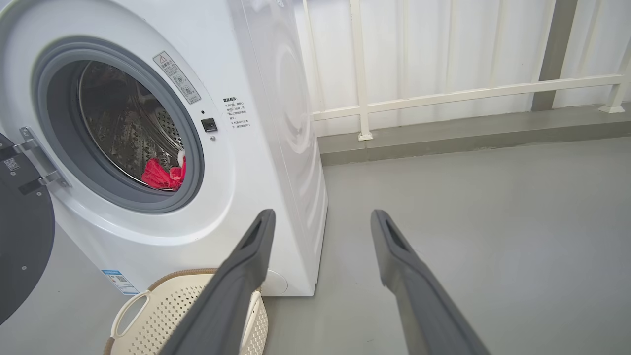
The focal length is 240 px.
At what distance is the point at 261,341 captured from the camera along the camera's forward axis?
0.485 m

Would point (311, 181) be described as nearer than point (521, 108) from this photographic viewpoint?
Yes

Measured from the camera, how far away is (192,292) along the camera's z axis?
1.886 feet

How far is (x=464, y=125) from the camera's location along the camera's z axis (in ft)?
3.599

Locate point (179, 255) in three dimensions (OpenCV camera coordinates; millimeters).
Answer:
(-297, 176, 540)

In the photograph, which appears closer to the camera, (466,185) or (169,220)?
(169,220)

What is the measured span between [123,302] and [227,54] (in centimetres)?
77.4

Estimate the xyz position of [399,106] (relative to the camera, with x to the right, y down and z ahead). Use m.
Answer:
(0.391, -0.319, 1.093)

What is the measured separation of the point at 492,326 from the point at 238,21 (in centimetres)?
66.7

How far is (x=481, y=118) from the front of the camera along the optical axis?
1130mm

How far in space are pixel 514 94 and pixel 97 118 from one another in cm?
156.5

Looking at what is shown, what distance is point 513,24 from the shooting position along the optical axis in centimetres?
91.7

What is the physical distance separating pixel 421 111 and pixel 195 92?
1.112 metres

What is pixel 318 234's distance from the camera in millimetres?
681

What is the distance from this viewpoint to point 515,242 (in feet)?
1.946

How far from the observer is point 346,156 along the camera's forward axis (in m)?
1.121

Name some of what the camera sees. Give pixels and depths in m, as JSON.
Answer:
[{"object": "white railing", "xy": [463, 95], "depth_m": 1.061}, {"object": "white washing machine", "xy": [276, 123], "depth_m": 0.419}, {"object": "cream basket", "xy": [163, 315], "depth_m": 0.544}]

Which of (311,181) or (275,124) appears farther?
(311,181)
